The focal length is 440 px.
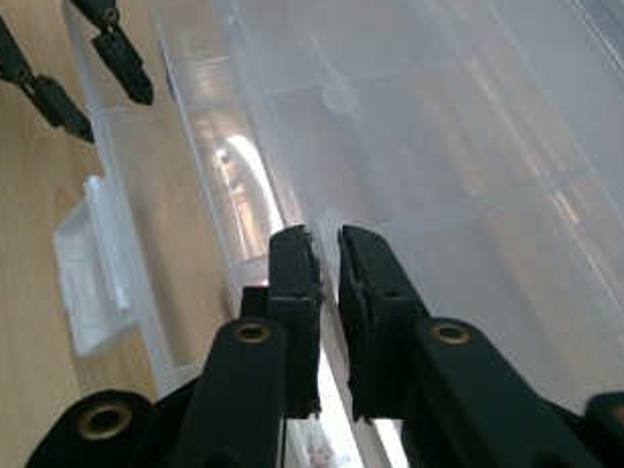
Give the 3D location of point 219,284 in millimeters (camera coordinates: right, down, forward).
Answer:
(-59, 32, 277)

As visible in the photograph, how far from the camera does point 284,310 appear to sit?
0.255ft

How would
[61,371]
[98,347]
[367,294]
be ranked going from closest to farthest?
[367,294]
[98,347]
[61,371]

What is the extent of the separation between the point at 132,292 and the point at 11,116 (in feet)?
0.69

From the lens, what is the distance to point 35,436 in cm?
22.4

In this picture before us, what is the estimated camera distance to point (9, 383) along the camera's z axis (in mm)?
230

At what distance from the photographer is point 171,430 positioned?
0.209 feet

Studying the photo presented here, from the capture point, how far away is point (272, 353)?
0.07 m

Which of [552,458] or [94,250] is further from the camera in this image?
[94,250]

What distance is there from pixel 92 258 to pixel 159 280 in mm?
64

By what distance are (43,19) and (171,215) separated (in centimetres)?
19.8

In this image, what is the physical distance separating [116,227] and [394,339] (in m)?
0.14

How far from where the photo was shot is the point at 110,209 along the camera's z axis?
0.18 metres

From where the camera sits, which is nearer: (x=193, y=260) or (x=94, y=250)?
(x=94, y=250)

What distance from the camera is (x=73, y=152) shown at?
0.29 m

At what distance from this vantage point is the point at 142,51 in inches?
13.23

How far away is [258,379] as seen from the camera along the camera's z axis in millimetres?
61

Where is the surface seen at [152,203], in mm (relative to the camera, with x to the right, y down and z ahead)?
(-107, -20, 289)

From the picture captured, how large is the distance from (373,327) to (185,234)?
23.0 cm

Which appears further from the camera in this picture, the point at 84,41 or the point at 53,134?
the point at 53,134

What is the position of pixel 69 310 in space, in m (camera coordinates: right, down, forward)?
(-0.116, 0.037, 0.204)

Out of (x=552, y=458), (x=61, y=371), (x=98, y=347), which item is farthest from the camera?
(x=61, y=371)

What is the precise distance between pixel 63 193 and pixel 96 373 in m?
0.12
